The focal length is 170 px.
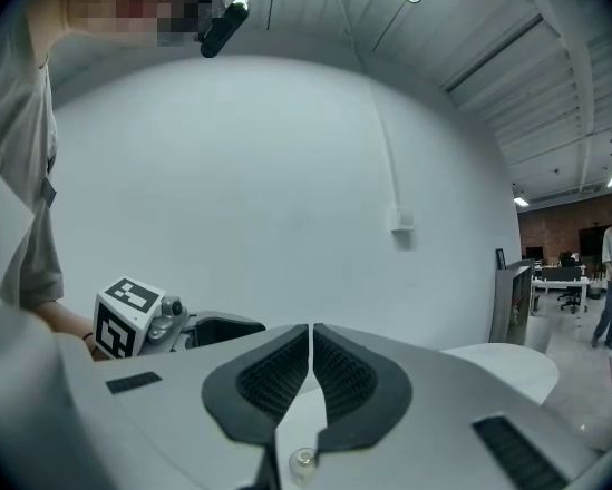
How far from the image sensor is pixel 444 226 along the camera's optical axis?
2.083 feet

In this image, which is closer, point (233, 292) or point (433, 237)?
point (233, 292)

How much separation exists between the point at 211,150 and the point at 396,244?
70.2 centimetres

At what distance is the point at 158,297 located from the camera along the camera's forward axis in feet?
0.55

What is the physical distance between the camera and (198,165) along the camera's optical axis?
1.452 feet

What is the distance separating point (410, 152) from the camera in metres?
0.62

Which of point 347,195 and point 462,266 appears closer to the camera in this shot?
point 347,195

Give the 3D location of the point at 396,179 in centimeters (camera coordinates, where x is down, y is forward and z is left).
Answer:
(-25.6, 58.6, -35.2)

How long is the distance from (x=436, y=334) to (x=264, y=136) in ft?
3.53

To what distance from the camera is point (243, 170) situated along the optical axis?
18.52 inches

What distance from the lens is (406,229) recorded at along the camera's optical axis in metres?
0.54

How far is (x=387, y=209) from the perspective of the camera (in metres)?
0.57

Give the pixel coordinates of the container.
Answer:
(303, 462)

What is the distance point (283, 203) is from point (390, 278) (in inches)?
17.61

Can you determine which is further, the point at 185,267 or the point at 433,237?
the point at 433,237

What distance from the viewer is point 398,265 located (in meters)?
0.56

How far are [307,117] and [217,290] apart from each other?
2.122 feet

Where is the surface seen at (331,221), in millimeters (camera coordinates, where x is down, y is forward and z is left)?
(-75, 519, -80)
